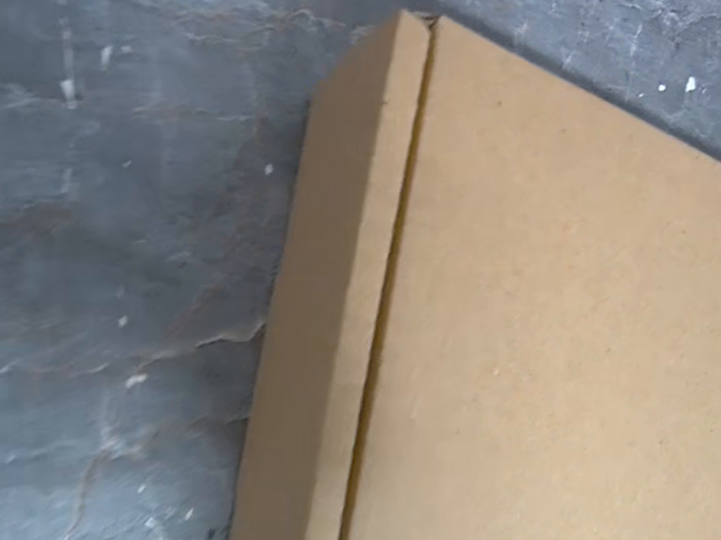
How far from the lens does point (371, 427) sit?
0.134m

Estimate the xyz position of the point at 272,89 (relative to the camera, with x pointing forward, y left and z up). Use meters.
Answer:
(0.185, 0.025, 0.046)

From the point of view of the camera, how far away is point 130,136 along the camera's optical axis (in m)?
0.165

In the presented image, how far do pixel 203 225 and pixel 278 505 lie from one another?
0.072 metres

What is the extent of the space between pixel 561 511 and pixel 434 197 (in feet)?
0.260

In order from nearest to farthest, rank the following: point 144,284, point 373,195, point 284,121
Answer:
1. point 373,195
2. point 144,284
3. point 284,121

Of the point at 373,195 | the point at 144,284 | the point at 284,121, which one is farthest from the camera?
the point at 284,121

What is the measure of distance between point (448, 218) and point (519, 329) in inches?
1.21

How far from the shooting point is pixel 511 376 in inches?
6.00

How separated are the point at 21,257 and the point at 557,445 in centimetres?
13.7

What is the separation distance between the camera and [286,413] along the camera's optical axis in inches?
5.93

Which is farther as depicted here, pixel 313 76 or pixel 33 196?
pixel 313 76

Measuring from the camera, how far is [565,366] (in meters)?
0.161

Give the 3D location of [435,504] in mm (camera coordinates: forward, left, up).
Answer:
(140, -17, -49)

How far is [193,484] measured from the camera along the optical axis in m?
0.164

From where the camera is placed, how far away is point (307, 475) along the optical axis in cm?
13.4

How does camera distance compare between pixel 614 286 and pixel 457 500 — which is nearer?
pixel 457 500

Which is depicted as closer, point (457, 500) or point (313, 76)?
point (457, 500)

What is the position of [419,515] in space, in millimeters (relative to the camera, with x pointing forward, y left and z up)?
(138, -13, -51)

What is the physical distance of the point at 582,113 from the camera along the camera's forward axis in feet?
0.557

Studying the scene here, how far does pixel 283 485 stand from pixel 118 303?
6.1 centimetres

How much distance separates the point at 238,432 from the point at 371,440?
53 millimetres

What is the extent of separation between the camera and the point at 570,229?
0.544 feet
